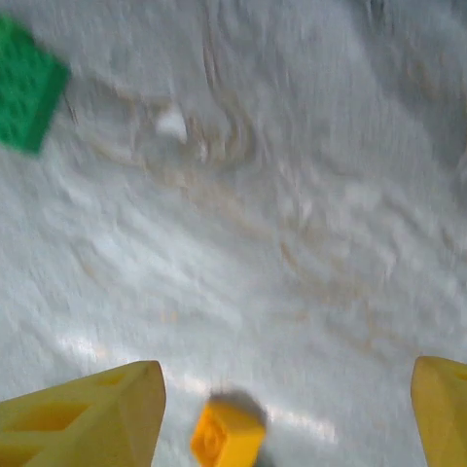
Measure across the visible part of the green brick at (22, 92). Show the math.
True size ≈ 6.2 cm
Opposite edges: (3, 143), (40, 50)
Size in the image = √((40 − 3)² + (143 − 50)²) = 100 px
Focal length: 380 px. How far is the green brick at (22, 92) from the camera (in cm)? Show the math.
Distance = focal length × true size ÷ size in the image = 380 × 6.2 ÷ 100 = 23.6 cm
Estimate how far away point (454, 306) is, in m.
0.246
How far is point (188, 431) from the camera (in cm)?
25.1
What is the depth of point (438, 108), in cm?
24.6
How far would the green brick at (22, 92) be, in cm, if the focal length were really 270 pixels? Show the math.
Distance = focal length × true size ÷ size in the image = 270 × 6.2 ÷ 100 = 16.7 cm
